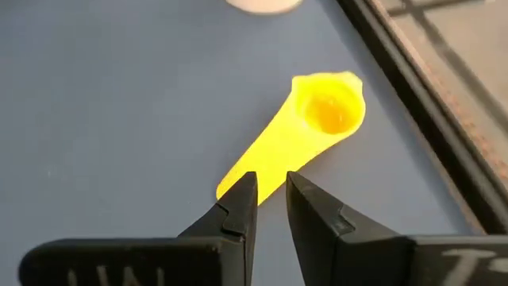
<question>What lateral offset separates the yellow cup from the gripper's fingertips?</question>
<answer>Right by 3.8 cm.</answer>
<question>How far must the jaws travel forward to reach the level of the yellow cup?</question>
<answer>~8.4 cm.</answer>
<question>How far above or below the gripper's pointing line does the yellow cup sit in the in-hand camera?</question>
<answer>Up by 1.0 cm.</answer>
